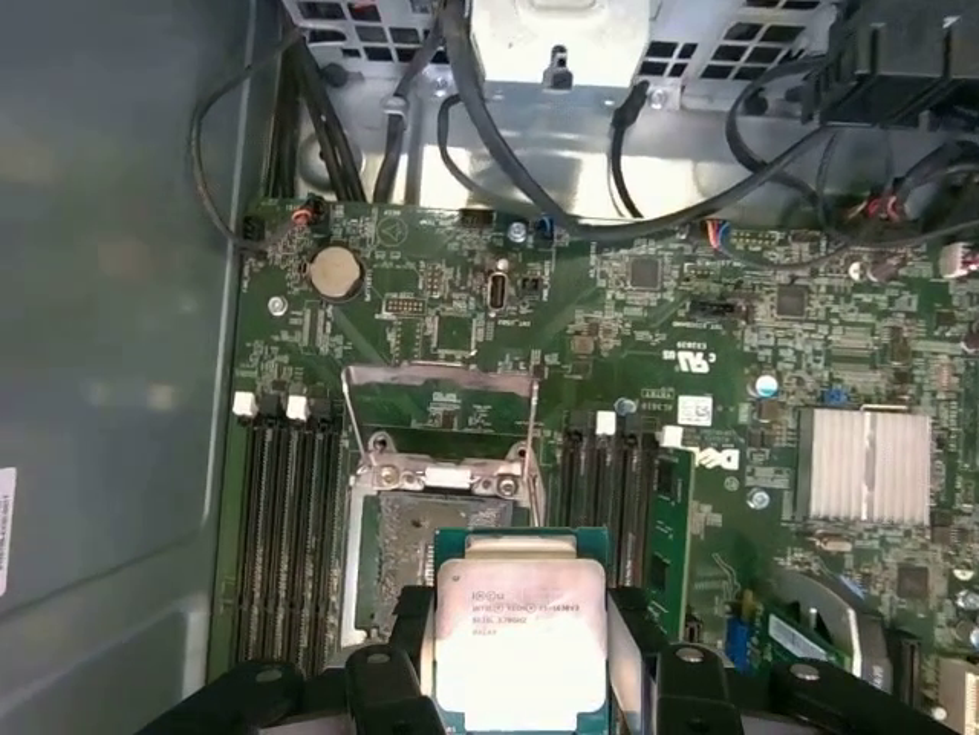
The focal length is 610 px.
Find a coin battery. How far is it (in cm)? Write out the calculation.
Location: (332, 271)
Opposite edges: (316, 253), (356, 293)
Size in pixels = sqrt((356 - 316)**2 + (293 - 253)**2) = 57 px
Physical size ~ 2.3 cm
Distance from the camera = focal length * physical size / size in pixels = 610 * 2.3 / 57 = 24.6 cm
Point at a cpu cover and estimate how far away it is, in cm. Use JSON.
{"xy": [447, 476], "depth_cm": 22.9}
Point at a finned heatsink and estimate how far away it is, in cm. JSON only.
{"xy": [863, 466], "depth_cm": 22.4}
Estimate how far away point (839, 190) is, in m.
0.25
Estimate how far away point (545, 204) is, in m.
0.21
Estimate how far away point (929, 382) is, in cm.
23.5
